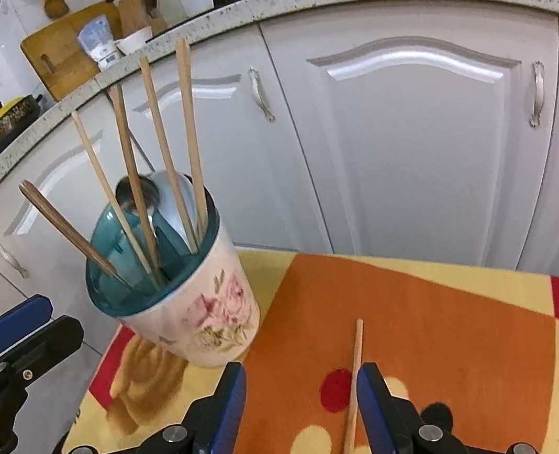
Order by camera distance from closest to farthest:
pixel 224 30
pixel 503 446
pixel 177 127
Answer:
1. pixel 503 446
2. pixel 224 30
3. pixel 177 127

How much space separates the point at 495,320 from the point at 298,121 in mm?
467

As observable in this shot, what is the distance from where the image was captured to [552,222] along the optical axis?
44.3 cm

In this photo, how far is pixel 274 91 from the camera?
53.9 centimetres

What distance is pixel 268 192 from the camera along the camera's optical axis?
0.743m

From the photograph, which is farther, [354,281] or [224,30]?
[224,30]

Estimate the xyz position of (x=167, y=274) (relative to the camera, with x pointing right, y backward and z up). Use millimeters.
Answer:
(-100, -273, -39)

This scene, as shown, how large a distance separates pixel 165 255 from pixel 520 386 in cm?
31.3

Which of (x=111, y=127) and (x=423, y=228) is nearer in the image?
(x=423, y=228)

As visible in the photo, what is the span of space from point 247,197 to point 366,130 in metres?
0.359

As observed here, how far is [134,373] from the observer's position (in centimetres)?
29.5

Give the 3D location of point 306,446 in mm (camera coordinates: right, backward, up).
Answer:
(19, -195, -159)

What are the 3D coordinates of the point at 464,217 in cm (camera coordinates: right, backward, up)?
(35.4, -55.0, 3.1)

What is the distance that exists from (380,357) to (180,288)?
0.160 meters

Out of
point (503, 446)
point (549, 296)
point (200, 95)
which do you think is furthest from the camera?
point (200, 95)

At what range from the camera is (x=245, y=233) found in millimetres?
909

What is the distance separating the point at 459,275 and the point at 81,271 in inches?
29.95

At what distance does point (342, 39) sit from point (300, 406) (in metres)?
0.478

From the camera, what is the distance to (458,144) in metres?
0.457

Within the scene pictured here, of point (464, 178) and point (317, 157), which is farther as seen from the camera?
point (317, 157)

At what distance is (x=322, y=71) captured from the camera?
479 millimetres

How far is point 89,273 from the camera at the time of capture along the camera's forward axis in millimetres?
227

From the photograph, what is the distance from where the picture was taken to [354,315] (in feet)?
0.871
